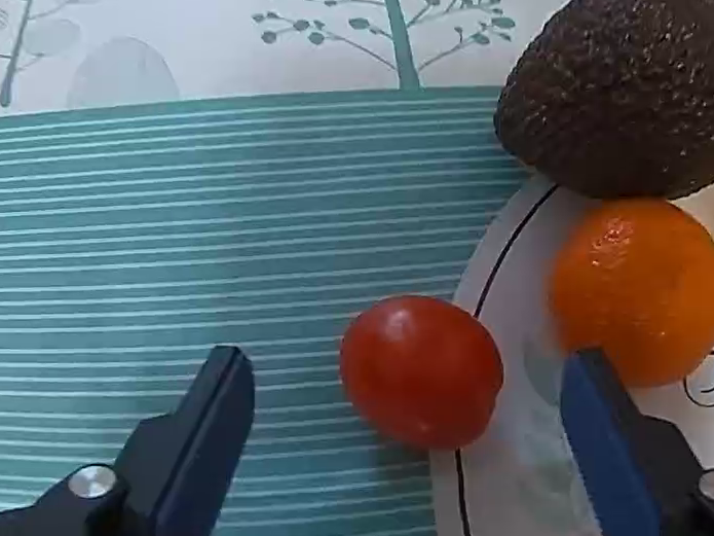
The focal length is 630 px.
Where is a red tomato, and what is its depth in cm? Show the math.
Pixel: (422, 368)
Edges: (341, 344), (495, 396)
Span in the image = √((495 − 341)² + (396 − 344)²) = 163 px
True span ≈ 3.5 cm
Distance = focal length × true span ÷ span in the image = 630 × 3.5 ÷ 163 = 13.5 cm
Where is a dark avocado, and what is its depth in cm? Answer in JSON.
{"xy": [634, 91], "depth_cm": 13.7}
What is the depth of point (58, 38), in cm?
18.0
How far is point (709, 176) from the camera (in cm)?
15.0
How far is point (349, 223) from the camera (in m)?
0.166
